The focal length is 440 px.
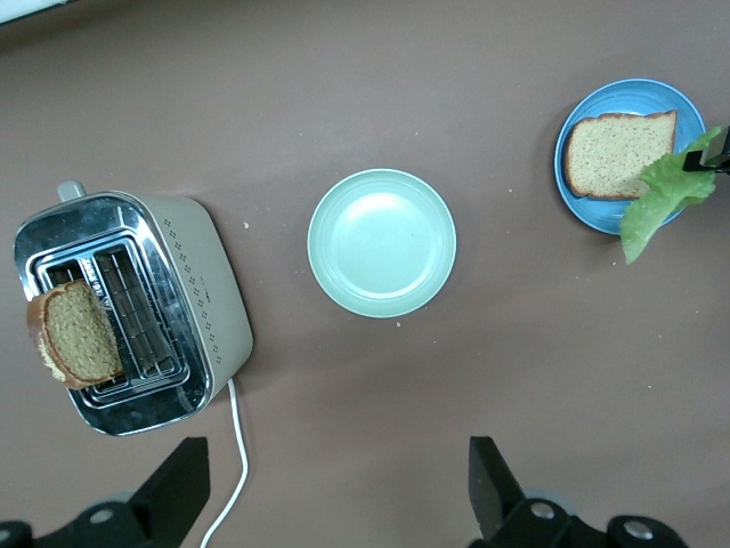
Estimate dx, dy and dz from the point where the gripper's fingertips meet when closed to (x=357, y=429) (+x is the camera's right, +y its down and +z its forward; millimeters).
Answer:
(-6, 162, 491)

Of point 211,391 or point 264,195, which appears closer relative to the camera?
point 211,391

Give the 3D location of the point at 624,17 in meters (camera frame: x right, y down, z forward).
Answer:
(0.331, -0.338, 0.568)

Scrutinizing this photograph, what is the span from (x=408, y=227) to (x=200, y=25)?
38.2cm

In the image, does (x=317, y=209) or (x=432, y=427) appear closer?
(x=317, y=209)

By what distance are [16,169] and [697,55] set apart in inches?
36.52

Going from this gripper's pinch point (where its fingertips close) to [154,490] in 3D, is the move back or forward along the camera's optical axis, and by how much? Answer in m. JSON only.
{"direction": "back", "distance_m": 0.049}

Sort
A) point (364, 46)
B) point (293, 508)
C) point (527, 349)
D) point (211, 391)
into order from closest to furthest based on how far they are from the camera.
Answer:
point (211, 391)
point (364, 46)
point (527, 349)
point (293, 508)

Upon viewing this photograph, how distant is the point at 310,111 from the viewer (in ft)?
1.934

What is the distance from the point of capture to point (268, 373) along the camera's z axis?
0.644 metres

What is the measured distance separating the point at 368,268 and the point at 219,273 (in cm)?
19.7

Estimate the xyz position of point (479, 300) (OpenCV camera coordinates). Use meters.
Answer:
(0.156, 0.031, 0.624)

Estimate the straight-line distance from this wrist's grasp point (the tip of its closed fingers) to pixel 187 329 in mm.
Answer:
336

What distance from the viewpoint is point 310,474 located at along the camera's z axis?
667 millimetres

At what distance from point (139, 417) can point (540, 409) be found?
1.732 feet

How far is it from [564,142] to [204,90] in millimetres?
482

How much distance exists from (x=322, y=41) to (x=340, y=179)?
0.180 m

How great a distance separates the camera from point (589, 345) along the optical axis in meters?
0.631

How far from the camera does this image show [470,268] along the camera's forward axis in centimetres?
61.8

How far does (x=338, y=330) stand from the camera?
63.3 cm

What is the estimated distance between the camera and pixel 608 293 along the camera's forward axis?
619 millimetres

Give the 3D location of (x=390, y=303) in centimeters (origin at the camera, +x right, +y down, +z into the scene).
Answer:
(3.0, 3.3, 61.2)

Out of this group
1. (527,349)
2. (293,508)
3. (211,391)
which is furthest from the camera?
(293,508)

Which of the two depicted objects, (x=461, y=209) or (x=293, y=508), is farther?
(x=293, y=508)

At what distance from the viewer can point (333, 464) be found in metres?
0.664

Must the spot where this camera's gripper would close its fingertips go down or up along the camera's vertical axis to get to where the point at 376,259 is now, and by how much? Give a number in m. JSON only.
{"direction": "up", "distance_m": 0.089}

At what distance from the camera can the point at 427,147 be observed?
594 mm
